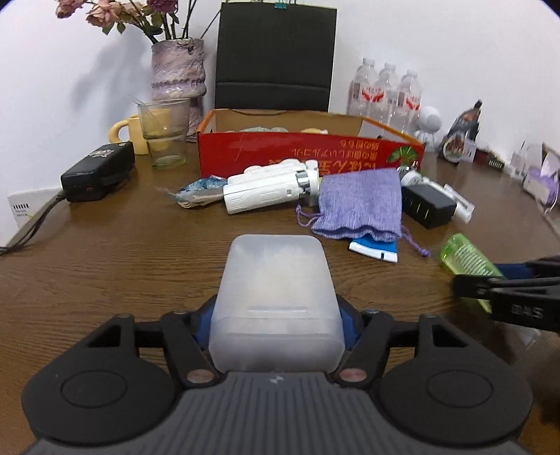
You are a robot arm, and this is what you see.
[request] Can you see a purple pouch?
[reply] Yes
[request] What's the additional depth of the spot at pixel (381, 98) compared with the yellow mug at (133, 135)? [centimeters]
[reply] 14.7 cm
[request] Give the depth of the black adapter at (98, 172) relative to the camera. [centimeters]
[reply] 26.8 cm
